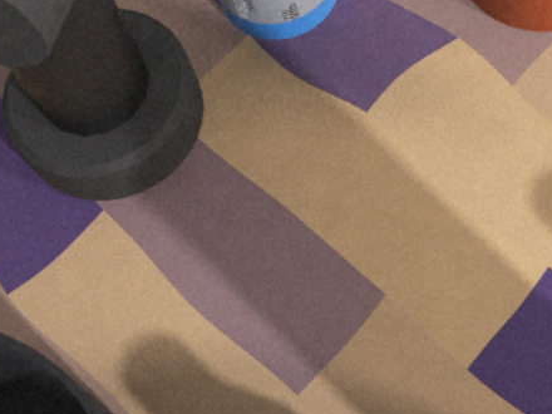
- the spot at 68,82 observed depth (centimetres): 47.9
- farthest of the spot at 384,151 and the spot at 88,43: spot at 384,151
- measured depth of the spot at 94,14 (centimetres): 45.8
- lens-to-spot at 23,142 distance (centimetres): 52.8
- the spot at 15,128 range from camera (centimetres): 53.1
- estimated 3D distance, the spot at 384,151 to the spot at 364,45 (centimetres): 6.1
